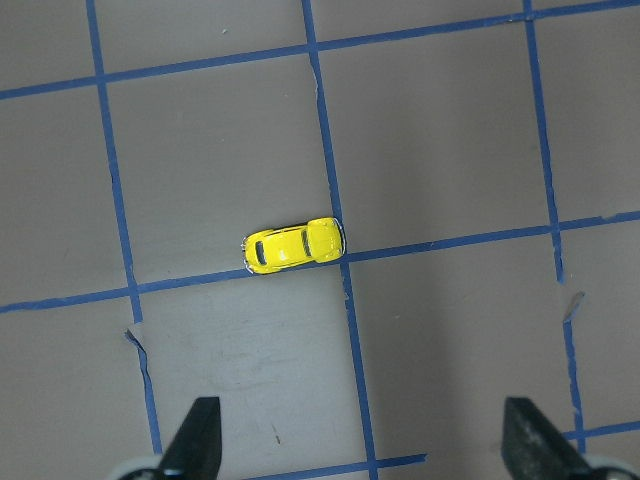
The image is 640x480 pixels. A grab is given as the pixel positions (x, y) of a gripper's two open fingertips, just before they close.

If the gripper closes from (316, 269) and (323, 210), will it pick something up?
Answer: Yes

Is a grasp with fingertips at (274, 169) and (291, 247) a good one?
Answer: No

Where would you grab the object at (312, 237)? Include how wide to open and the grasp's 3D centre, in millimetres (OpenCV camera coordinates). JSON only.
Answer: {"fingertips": [[289, 218], [300, 273]], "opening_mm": 62, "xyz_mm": [-32, 7, 513]}

